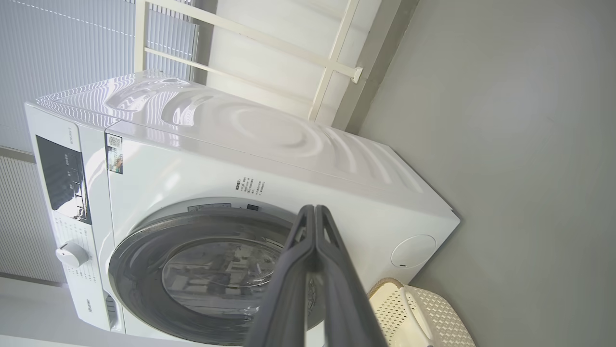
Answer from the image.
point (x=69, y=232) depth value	41 centimeters.
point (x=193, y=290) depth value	51 centimeters.
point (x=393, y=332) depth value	58 centimeters.
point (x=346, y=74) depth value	104 centimeters.
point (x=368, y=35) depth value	106 centimeters.
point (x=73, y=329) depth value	138 centimeters.
